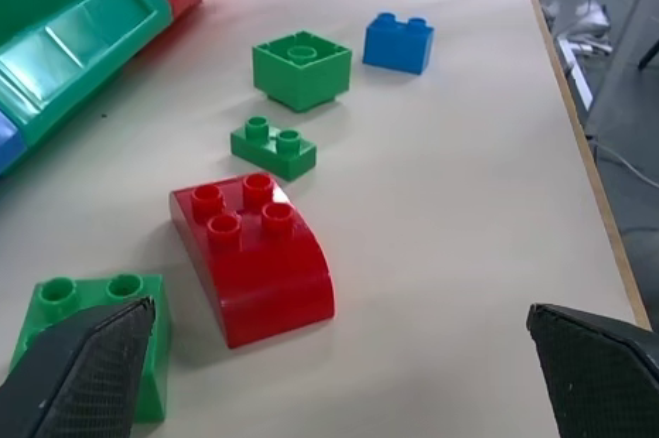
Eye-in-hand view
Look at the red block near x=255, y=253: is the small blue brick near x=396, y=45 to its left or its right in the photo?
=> Right.
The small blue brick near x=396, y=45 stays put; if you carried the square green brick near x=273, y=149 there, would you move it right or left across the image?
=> Right.
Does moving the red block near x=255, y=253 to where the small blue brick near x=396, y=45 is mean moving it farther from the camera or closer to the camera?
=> Farther.
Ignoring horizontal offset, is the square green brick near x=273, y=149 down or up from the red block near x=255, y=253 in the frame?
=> Up.
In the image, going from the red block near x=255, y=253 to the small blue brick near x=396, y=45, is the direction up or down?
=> Up.
